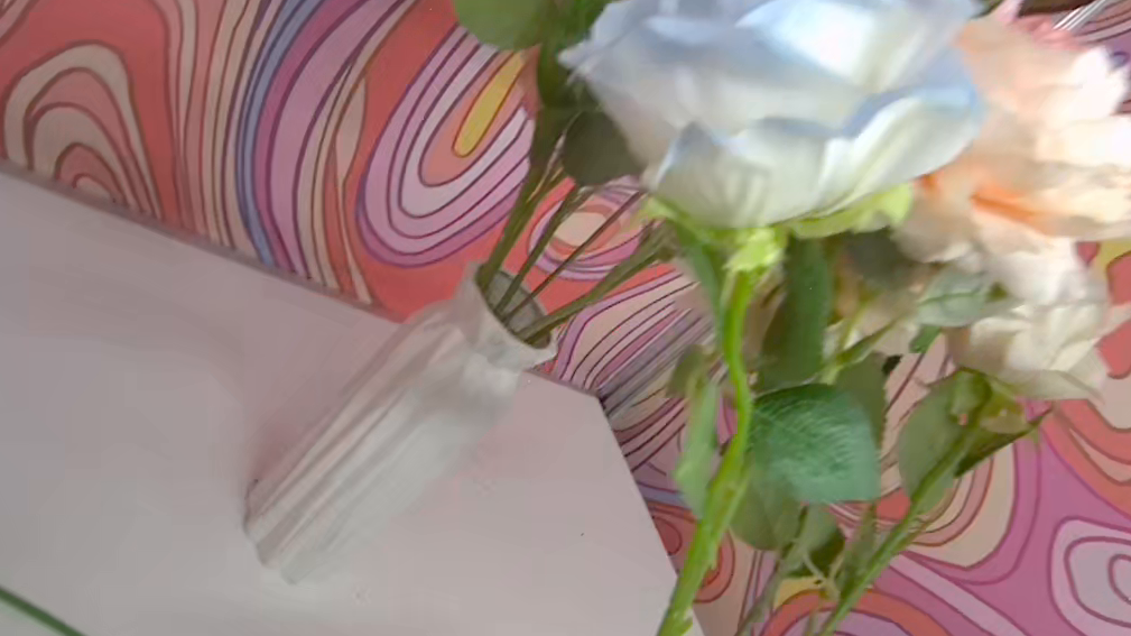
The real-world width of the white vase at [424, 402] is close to 75 mm.
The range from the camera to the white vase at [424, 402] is 435 mm.
